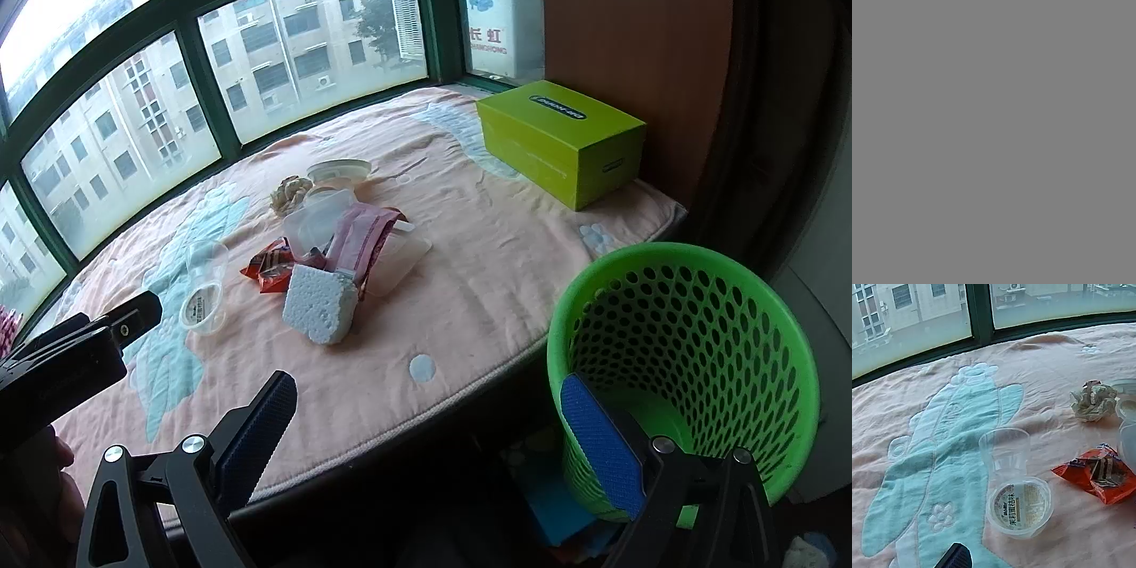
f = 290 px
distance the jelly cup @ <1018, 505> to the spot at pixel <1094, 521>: 0.081 m
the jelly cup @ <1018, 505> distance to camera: 0.285 m
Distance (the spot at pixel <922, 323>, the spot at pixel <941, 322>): 0.047 m
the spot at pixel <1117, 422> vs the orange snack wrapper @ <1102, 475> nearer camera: The orange snack wrapper @ <1102, 475>
